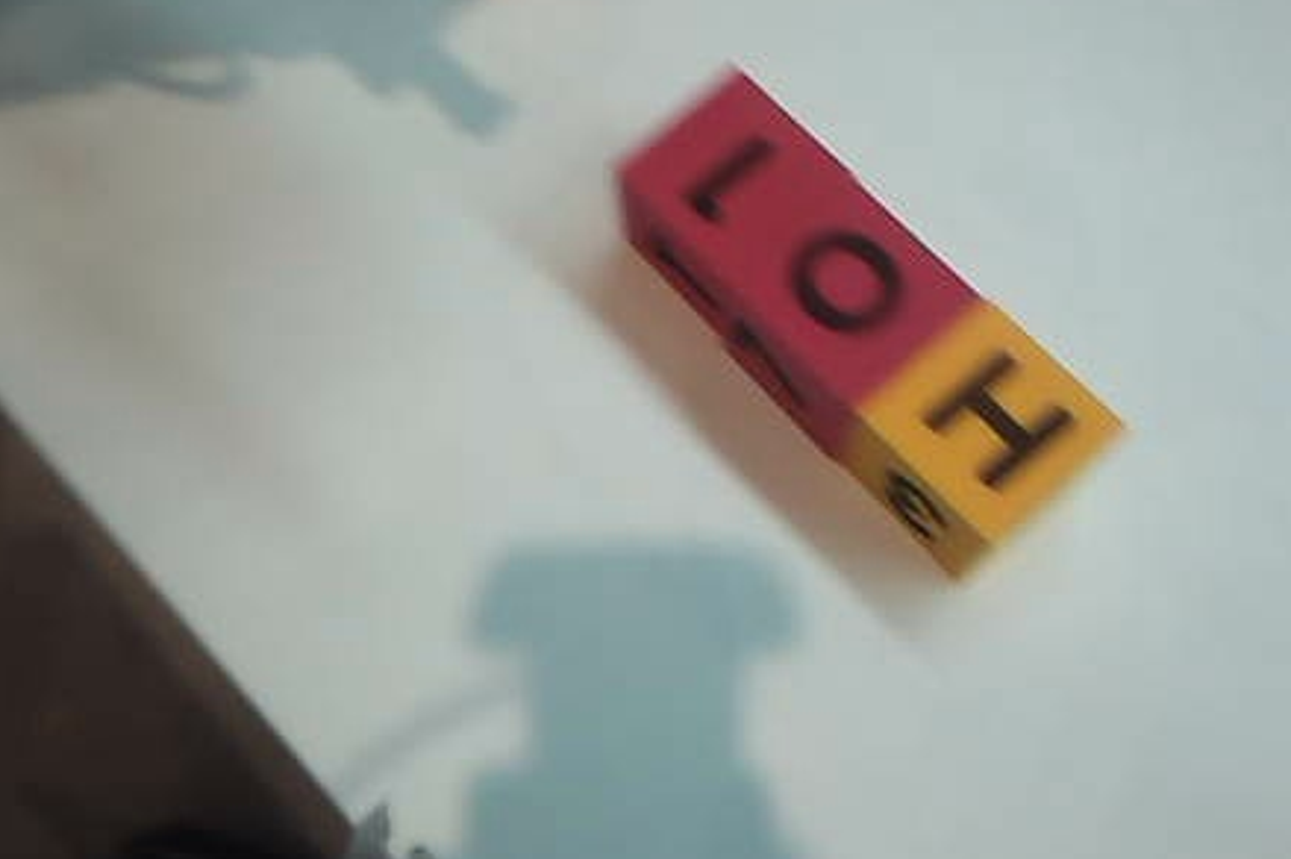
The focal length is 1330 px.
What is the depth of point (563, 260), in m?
0.444
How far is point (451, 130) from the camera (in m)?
0.465
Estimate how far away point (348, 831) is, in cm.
39.5
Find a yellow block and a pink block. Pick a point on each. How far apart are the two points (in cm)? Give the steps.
Yellow block: at (974, 433), depth ≈ 34.2 cm
Pink block: at (819, 292), depth ≈ 36.0 cm
Gap across the image ≈ 5.2 cm
Depth gap = 36.0 - 34.2 = 1.8 cm
Distance = √(gap across the image² + depth gap²) = √(5.2² + 1.8²) = 5.5 cm
